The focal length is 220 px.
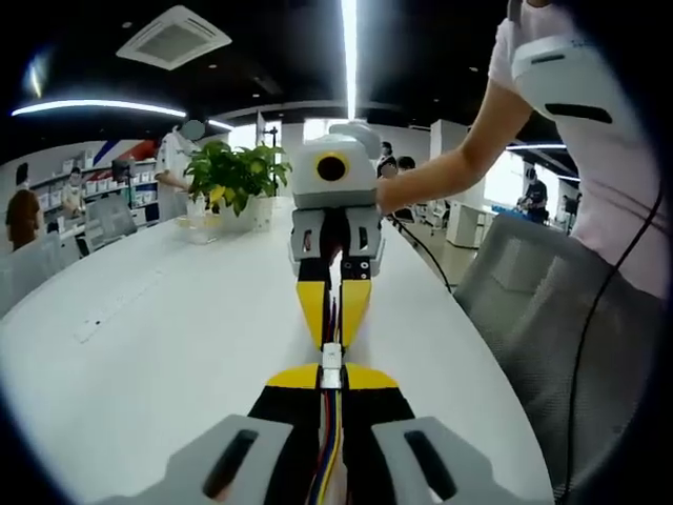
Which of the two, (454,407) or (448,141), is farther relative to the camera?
(448,141)

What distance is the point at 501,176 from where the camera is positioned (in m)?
3.776

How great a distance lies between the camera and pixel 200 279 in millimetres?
377

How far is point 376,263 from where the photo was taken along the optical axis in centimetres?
17.3

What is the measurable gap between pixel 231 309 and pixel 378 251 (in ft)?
0.775

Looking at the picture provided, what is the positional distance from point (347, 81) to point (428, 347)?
12.765ft

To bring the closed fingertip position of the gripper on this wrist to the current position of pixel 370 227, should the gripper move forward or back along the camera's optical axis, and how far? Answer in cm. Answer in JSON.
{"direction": "forward", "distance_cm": 6.7}

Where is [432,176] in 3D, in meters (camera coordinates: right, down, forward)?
(0.158, -0.136, 0.317)

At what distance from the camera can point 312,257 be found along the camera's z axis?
0.174 m

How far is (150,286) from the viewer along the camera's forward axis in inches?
12.98

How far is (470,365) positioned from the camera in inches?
7.87

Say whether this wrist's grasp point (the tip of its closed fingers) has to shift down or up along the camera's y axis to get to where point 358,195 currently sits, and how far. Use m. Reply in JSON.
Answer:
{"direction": "up", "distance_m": 0.110}

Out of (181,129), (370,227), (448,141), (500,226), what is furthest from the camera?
(448,141)

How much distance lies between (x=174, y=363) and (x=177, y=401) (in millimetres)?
57

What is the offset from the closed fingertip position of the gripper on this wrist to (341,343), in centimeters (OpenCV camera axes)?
(0.6, 0.2, 0.9)

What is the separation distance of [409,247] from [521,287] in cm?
37.8

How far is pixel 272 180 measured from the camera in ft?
2.269

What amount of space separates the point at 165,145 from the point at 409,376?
5.469 feet

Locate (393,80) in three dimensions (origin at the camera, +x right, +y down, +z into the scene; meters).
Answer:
(1.052, -3.236, 2.918)

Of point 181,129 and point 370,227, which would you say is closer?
point 370,227

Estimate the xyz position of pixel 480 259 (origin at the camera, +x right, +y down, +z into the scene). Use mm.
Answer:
(250, -2, 325)

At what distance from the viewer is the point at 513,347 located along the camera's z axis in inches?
8.57

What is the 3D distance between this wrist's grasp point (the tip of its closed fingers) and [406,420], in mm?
75

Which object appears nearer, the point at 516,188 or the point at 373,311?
the point at 373,311

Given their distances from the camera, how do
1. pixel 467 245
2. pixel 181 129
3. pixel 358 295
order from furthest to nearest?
pixel 467 245
pixel 181 129
pixel 358 295

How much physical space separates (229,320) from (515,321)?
15.96 inches

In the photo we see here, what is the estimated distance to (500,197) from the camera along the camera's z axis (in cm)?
387.9
